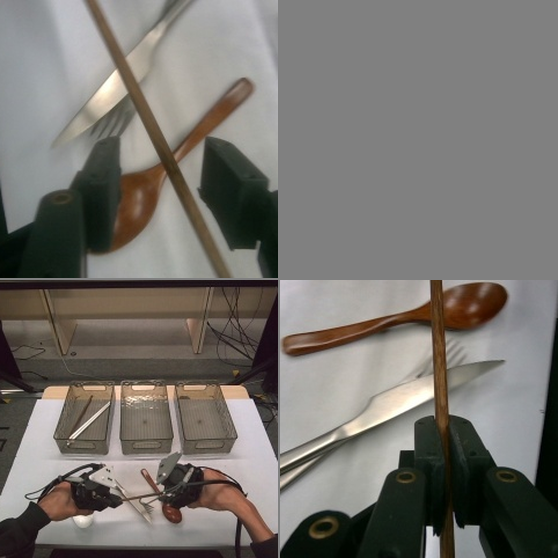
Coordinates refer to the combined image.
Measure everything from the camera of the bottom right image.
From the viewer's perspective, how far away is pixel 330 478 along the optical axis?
0.172 metres

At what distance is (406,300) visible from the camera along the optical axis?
21.8 cm

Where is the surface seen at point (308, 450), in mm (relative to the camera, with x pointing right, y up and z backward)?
(-74, -21, -168)

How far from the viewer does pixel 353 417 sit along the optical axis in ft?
0.607

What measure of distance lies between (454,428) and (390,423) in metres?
0.095

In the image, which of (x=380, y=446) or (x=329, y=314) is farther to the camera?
(x=329, y=314)

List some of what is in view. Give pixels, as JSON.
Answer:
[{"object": "chopstick", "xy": [439, 367]}]

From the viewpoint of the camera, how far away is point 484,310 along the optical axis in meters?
0.199

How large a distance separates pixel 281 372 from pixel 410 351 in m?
0.101

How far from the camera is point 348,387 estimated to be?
0.629 feet

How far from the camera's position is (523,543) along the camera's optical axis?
0.049 metres

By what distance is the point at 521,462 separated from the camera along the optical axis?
0.596 feet

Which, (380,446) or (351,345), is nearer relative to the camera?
(380,446)

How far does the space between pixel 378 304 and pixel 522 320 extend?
126 millimetres

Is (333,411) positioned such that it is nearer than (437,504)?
No

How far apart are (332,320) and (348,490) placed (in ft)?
0.453

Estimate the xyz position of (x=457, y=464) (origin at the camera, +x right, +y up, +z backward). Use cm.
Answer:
(1.3, -1.5, -8.2)

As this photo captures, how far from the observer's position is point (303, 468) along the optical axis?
0.554 feet
